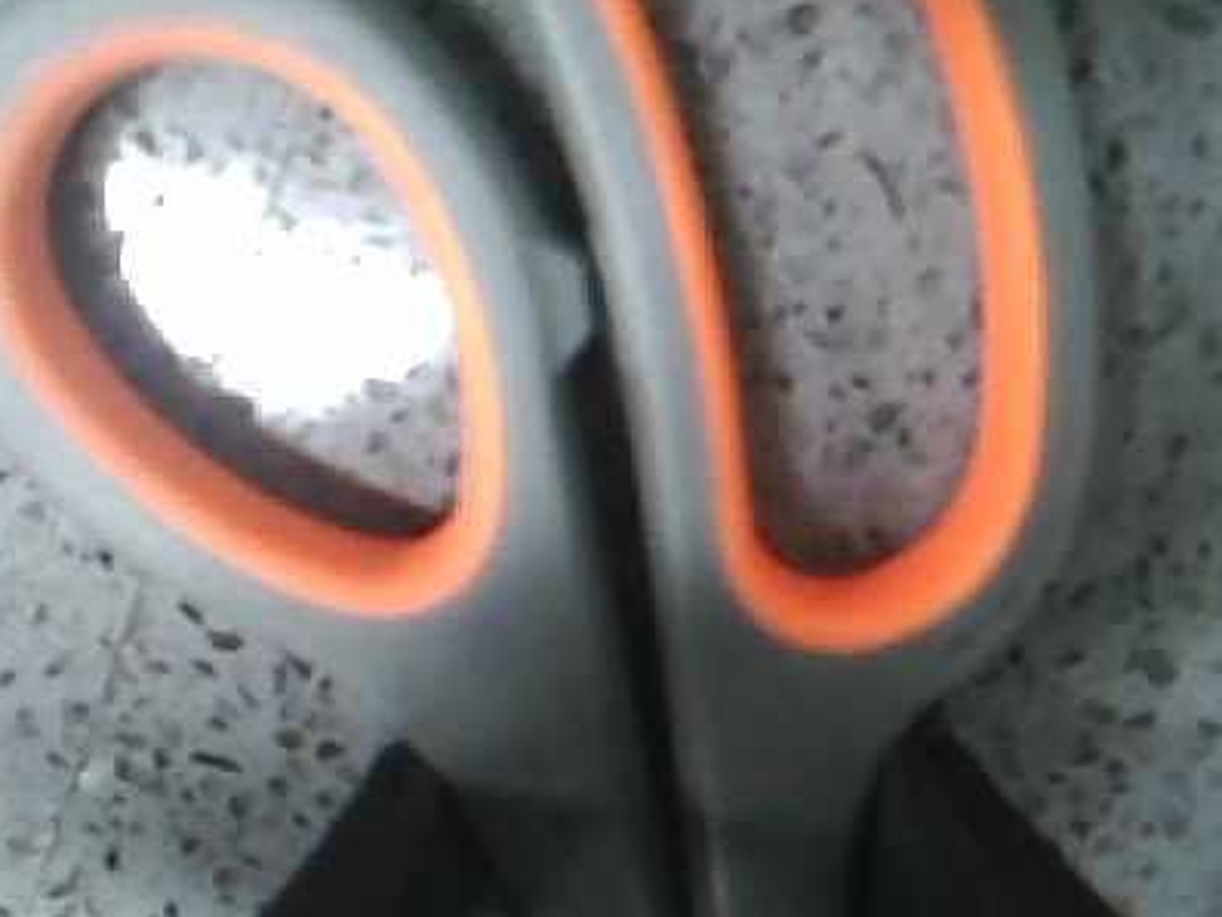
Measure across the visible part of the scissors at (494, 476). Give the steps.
Physical size ≈ 7.0 cm
Edges: (41, 476), (1081, 476)
Size in the image = 1081 - 41 = 1040 px
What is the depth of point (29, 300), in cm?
10.1
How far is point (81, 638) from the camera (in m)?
0.110
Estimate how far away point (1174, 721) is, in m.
0.114
